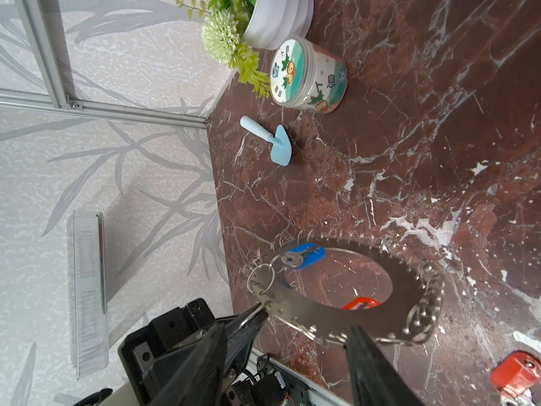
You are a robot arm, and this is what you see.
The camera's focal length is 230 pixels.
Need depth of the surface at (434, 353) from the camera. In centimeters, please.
26.3 cm
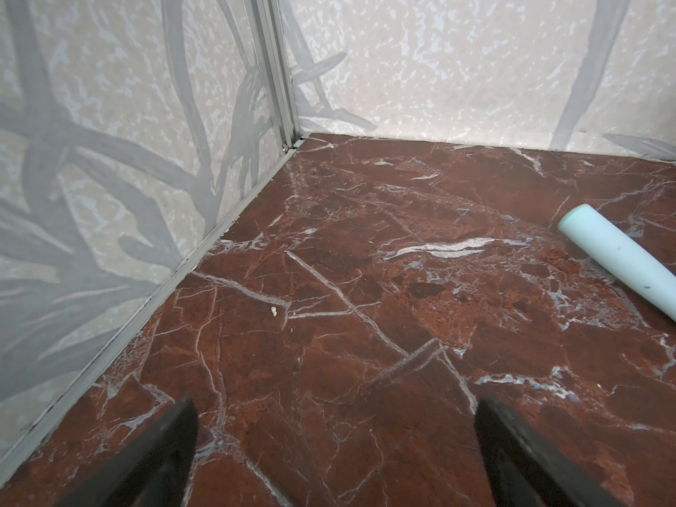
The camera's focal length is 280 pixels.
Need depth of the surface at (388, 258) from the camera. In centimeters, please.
25.4 cm
